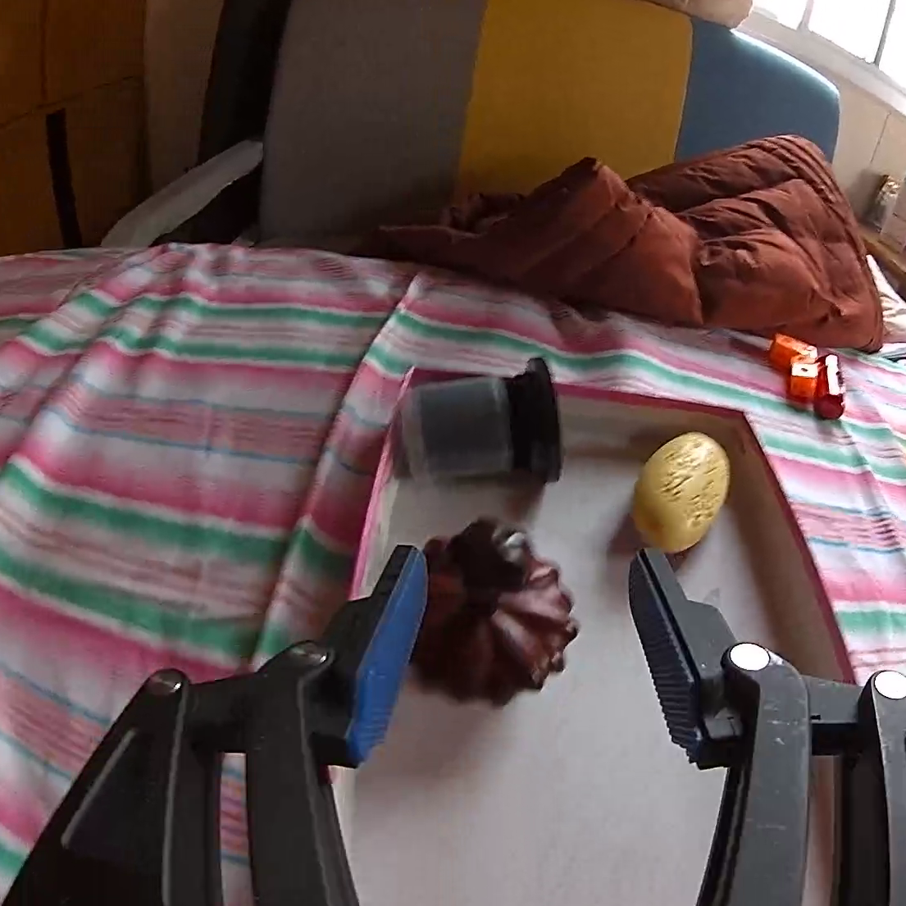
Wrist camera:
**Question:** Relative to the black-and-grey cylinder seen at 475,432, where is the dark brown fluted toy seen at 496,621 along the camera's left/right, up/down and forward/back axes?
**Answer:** right 0.4 in / down 2.4 in / back 2.3 in

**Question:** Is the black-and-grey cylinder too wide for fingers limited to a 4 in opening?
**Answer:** no

